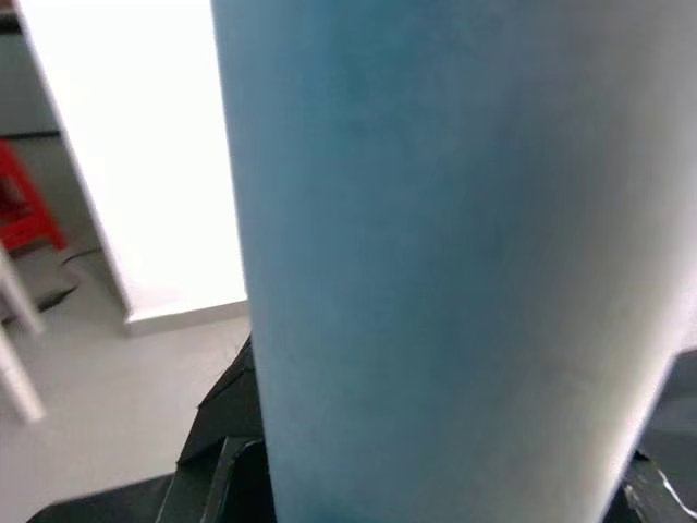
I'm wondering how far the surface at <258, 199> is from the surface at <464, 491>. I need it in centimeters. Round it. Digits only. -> 4
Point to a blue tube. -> <436, 251>
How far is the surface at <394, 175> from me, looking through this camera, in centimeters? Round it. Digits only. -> 4
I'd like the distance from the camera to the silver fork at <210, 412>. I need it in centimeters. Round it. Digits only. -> not visible
